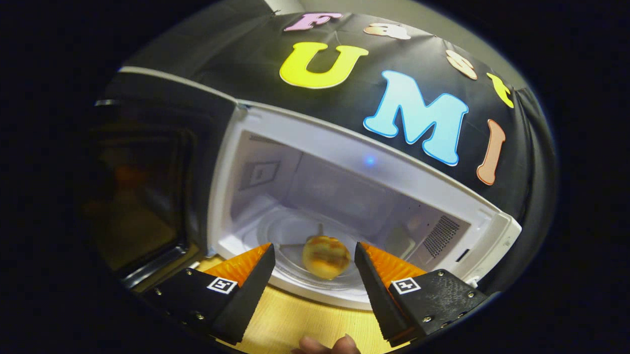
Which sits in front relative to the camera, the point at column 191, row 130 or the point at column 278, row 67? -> the point at column 191, row 130
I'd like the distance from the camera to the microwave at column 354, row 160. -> around 118 millimeters
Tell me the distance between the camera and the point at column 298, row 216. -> around 344 millimeters
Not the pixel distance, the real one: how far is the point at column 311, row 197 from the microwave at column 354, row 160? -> around 313 millimeters
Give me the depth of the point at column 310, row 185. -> around 415 millimeters
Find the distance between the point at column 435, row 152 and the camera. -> around 388 millimeters
